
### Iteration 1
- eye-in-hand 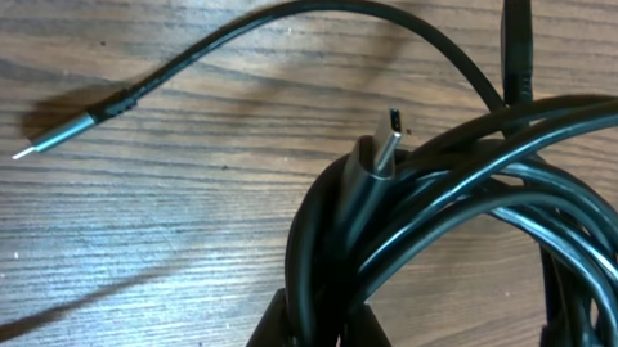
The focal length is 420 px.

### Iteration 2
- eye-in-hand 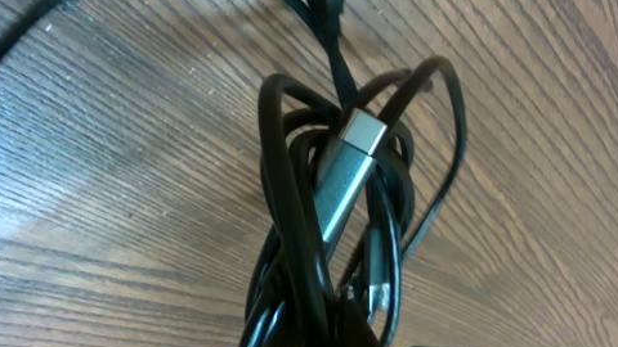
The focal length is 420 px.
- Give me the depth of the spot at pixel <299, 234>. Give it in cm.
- ~8 centimeters
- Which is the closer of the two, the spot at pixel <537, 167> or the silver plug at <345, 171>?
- the silver plug at <345, 171>
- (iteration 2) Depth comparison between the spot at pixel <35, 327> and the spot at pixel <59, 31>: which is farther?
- the spot at pixel <35, 327>
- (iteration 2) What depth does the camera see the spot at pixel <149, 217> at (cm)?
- ~22 centimeters
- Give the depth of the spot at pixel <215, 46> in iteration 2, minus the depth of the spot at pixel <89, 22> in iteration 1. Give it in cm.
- 3 centimeters
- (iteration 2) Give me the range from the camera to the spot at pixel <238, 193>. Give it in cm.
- ~23 centimeters
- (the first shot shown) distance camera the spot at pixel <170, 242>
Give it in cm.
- ~19 centimeters
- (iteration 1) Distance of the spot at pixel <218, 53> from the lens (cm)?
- ~16 centimeters
